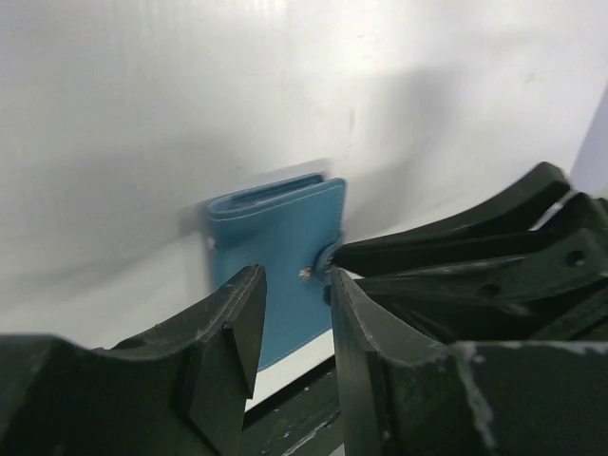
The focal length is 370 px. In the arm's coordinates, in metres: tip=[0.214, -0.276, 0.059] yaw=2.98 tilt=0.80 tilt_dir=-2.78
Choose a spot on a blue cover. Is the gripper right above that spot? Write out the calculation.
Blue cover: at (281, 225)
Spot straight below the gripper: (250, 239)
Error right in the image ~ 0.017 m
Error up in the image ~ 0.001 m
Image right, in the arm's axes = (cos(yaw), sin(yaw)) = (cos(2.98), sin(2.98)) = (-0.987, 0.161)
Image up, in the arm's axes = (-sin(yaw), cos(yaw)) = (-0.161, -0.987)
Move = error right * image right + error up * image up = 0.017 * (-0.987, 0.161) + 0.001 * (-0.161, -0.987) = (-0.017, 0.002) m
Target = tip + move = (0.214, -0.276) + (-0.017, 0.002) = (0.197, -0.274) m
Distance to move = sqrt((-0.017)**2 + 0.002**2) = 0.017 m
Lined up (within 0.02 m)? 0.017 < 0.02, so yes
